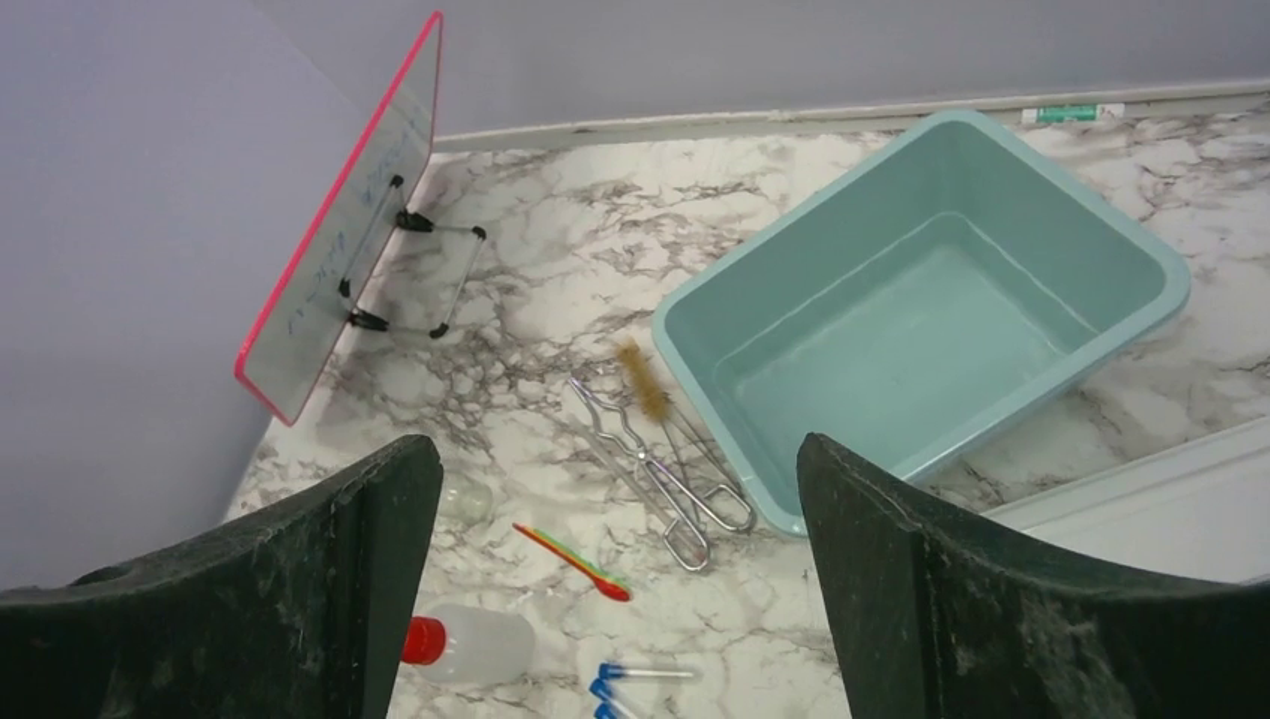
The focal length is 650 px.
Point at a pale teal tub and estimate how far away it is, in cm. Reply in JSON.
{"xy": [941, 291], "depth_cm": 57.0}
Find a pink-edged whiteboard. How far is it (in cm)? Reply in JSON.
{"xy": [301, 321], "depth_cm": 62.8}
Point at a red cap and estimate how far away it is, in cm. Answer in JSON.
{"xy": [426, 635], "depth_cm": 48.1}
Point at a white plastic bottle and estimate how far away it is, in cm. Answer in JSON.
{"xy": [469, 644], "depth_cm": 50.9}
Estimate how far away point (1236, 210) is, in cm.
50.9
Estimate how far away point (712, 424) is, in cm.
44.7
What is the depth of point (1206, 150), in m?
0.538
